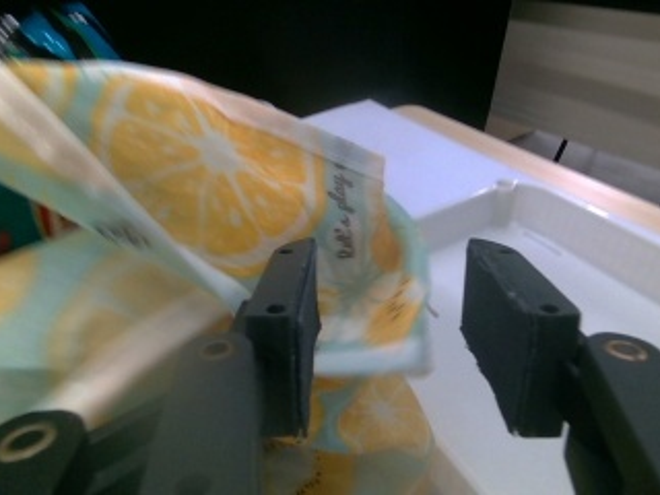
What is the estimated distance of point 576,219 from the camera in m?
0.313

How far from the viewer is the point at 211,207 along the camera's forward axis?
13.4 cm

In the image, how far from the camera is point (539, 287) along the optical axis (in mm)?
77

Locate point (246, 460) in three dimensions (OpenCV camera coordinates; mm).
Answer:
(-9, 23, 49)

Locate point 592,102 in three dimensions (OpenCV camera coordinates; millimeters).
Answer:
(845, -468, 1392)

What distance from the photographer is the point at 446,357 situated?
0.255 meters

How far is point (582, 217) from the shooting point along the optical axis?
0.309 m

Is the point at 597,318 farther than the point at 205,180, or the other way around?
the point at 597,318

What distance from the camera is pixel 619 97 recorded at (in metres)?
1.323

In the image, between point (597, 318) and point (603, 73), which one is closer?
point (597, 318)

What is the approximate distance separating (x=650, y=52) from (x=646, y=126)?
20.9 centimetres

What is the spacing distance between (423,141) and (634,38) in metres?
1.160

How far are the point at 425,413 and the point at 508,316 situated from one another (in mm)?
168

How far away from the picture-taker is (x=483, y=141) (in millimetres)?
536

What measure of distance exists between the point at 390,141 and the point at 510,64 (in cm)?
132.9

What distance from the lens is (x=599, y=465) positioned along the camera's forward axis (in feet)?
0.199

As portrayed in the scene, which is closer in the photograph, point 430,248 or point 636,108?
point 430,248

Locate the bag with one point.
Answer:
[194,168]
